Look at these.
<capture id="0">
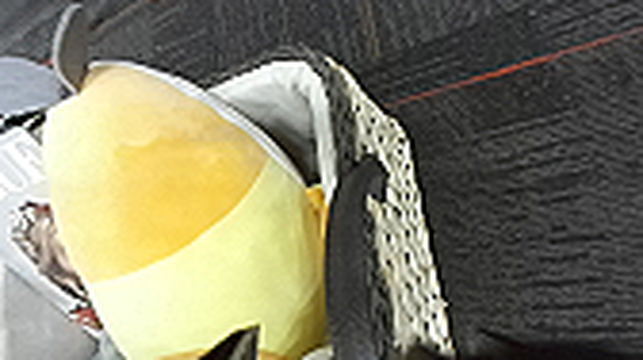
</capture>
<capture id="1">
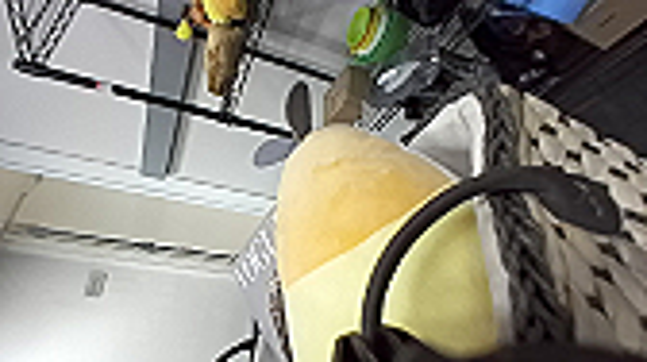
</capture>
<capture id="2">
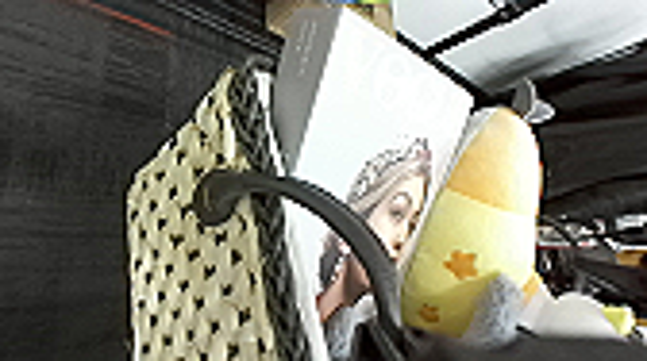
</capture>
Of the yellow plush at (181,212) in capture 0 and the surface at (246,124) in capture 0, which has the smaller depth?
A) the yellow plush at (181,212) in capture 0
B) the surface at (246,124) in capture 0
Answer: A
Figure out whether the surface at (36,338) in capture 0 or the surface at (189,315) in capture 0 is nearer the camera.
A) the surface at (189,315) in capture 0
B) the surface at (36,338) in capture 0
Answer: A
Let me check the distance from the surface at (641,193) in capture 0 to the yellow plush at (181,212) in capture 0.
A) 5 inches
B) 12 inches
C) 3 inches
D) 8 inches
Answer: B
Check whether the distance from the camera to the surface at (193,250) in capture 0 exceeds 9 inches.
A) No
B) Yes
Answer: A
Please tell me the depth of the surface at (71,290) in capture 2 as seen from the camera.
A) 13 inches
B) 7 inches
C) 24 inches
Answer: C
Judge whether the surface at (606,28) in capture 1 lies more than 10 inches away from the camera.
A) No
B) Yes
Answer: B
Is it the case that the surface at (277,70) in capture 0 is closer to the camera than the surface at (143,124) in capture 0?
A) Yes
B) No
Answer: B
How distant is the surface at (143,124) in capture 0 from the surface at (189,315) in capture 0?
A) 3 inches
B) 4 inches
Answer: B
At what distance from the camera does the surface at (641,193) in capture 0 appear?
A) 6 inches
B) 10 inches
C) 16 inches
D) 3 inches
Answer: B
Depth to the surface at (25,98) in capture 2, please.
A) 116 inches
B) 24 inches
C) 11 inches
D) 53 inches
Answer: B
